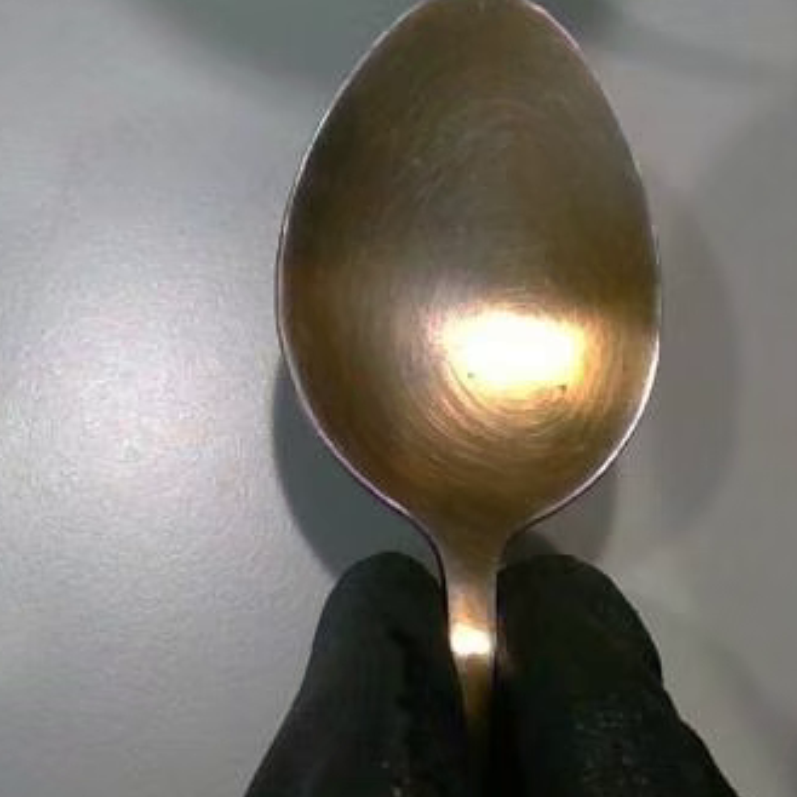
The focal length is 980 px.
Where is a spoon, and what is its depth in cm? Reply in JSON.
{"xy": [468, 284], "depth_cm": 10.8}
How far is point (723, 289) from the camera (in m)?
0.132
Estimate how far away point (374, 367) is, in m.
0.106
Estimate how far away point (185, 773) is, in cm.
11.2
